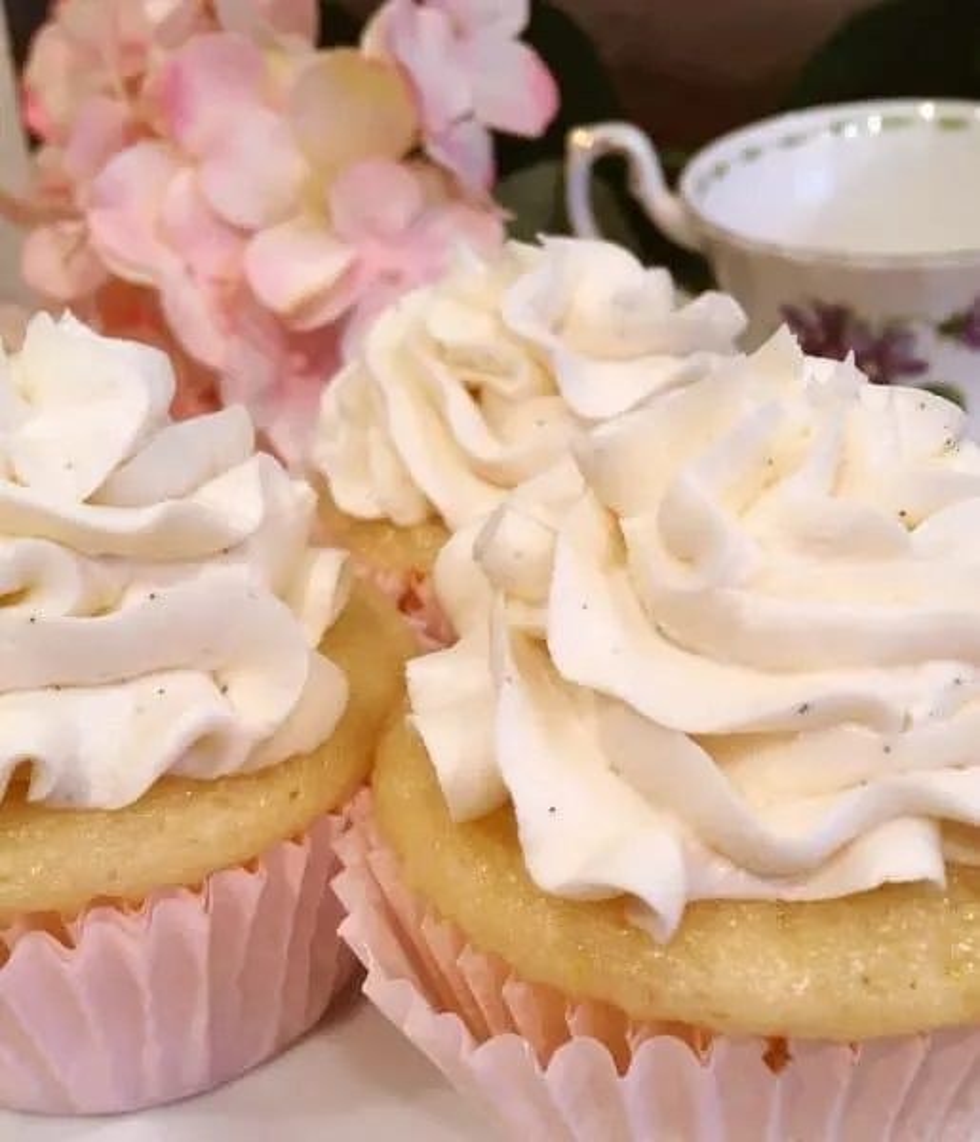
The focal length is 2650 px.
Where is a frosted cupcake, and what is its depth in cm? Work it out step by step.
Location: (495, 391)
Endpoints: (324, 501), (666, 276)
Apparent size = √((666 - 324)² + (501 - 276)²) = 409 px
Actual size ≈ 6.3 cm
Depth = focal length · actual size / apparent size = 2650 · 6.3 / 409 = 40.8 cm
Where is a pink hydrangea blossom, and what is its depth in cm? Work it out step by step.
Location: (362, 246)
Endpoints: (254, 288), (491, 212)
Apparent size = √((491 - 254)² + (288 - 212)²) = 249 px
Actual size ≈ 4.2 cm
Depth = focal length · actual size / apparent size = 2650 · 4.2 / 249 = 44.7 cm
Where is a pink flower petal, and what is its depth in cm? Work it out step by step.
Location: (280, 379)
Endpoints: (269, 315), (294, 463)
Apparent size = √((294 - 269)² + (463 - 315)²) = 150 px
Actual size ≈ 2.6 cm
Depth = focal length · actual size / apparent size = 2650 · 2.6 / 150 = 45.9 cm
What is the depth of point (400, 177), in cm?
44.0
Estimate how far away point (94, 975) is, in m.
0.351
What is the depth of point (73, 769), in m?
0.343
